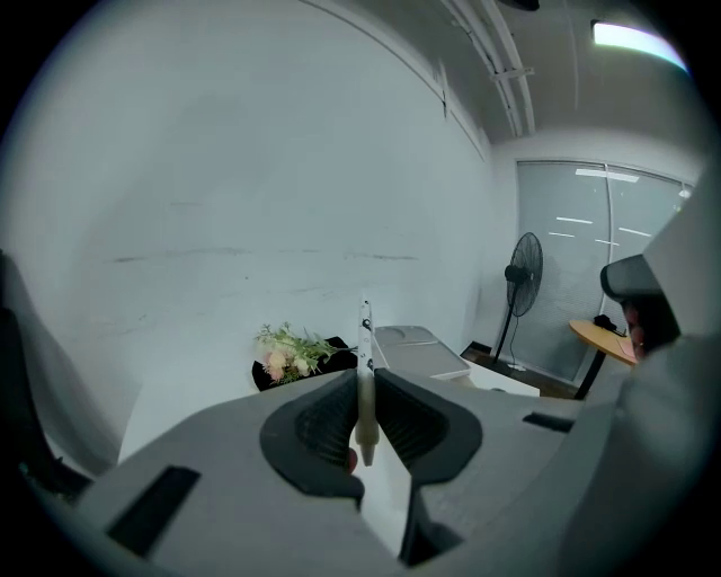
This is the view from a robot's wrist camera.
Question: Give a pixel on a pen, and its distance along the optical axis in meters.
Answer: (364, 338), 0.127 m

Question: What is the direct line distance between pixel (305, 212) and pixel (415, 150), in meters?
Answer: 0.624

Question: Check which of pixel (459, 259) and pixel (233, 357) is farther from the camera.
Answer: pixel (459, 259)

